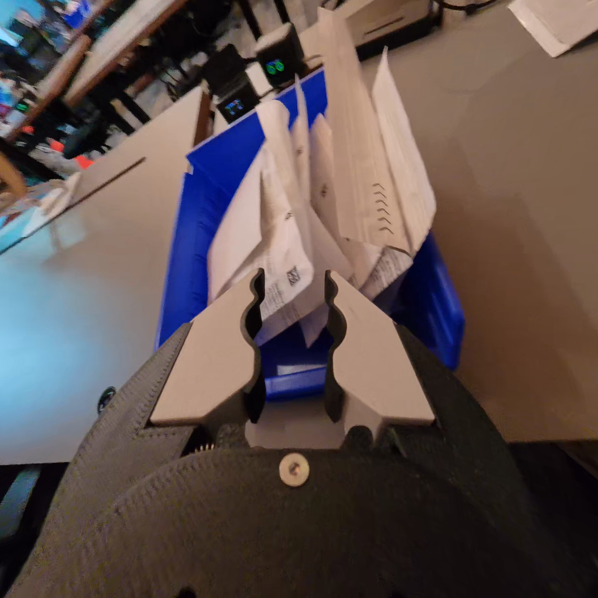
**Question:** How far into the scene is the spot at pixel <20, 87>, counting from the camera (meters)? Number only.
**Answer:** 1.65

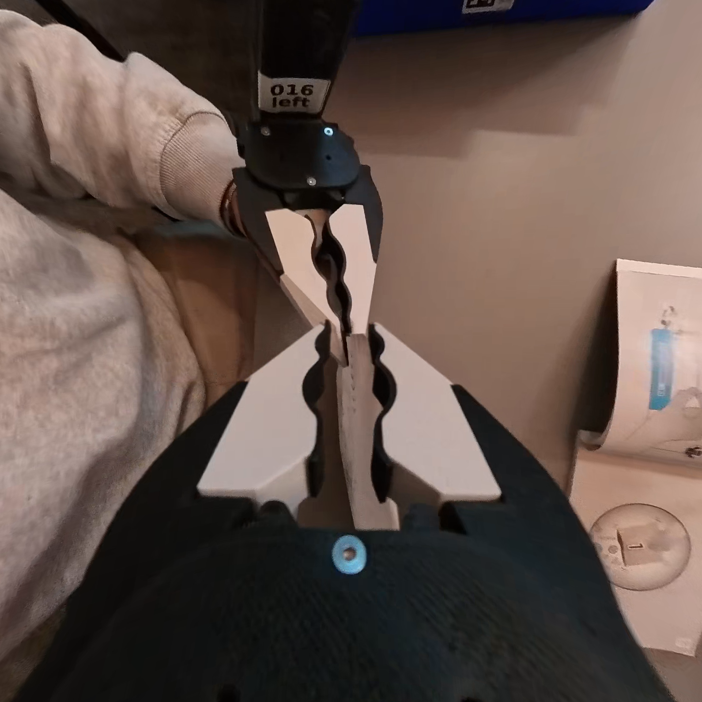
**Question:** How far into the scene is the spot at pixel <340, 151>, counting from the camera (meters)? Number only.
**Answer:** 0.19

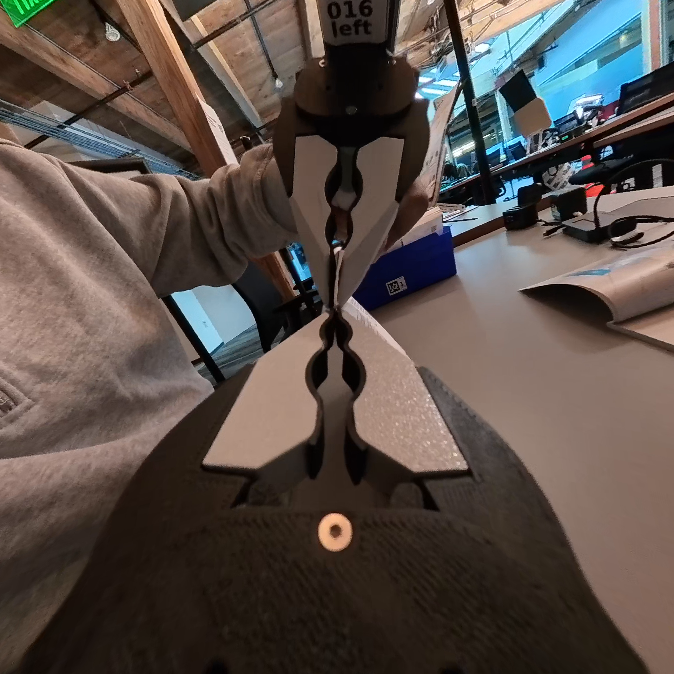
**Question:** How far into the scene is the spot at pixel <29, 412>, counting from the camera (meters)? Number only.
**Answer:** 0.18

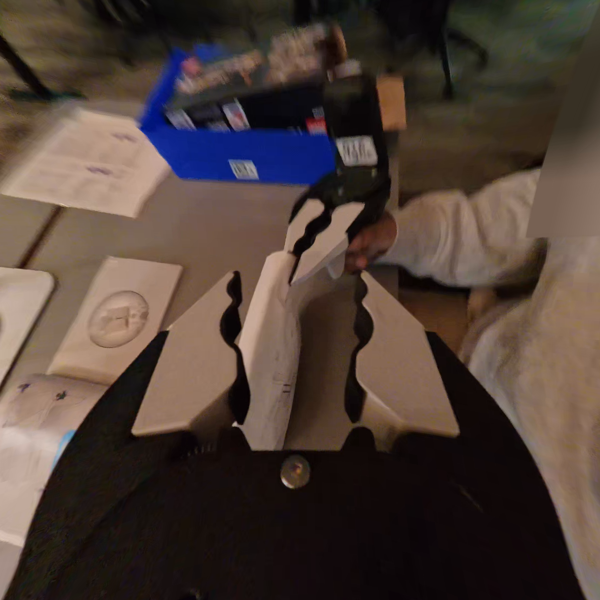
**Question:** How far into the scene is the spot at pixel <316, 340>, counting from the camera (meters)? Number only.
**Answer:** 0.34

